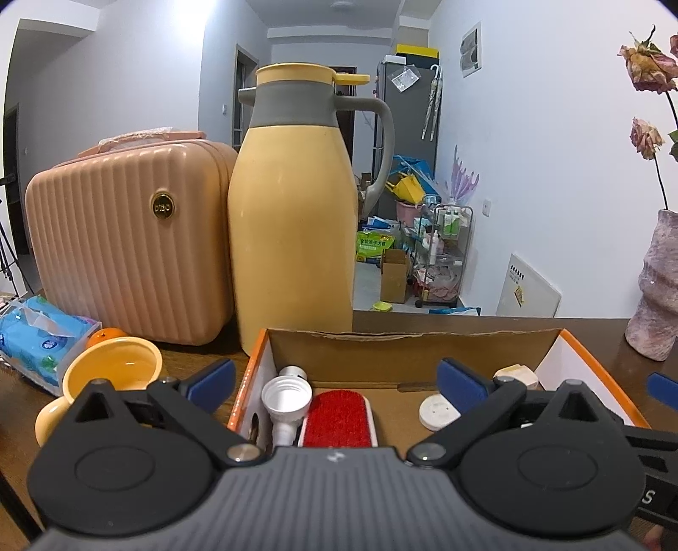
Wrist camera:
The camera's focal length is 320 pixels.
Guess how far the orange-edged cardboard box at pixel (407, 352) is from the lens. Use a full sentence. The estimated depth of the orange-edged cardboard box at pixel (407, 352) from the camera is 30.1 cm.
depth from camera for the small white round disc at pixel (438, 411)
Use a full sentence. Measured from the camera, the small white round disc at pixel (438, 411) is 27.2 cm away.
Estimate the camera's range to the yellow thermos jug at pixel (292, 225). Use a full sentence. From where the picture was taken, the yellow thermos jug at pixel (292, 225) is about 28.8 cm away.
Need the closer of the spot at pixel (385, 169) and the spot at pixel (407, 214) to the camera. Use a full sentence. Between the spot at pixel (407, 214) and the spot at pixel (385, 169), the nearer to the camera turns out to be the spot at pixel (385, 169).
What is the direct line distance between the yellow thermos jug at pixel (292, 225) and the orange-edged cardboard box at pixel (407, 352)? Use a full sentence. A straight line from the yellow thermos jug at pixel (292, 225) to the orange-edged cardboard box at pixel (407, 352) would be 16.4 cm long.
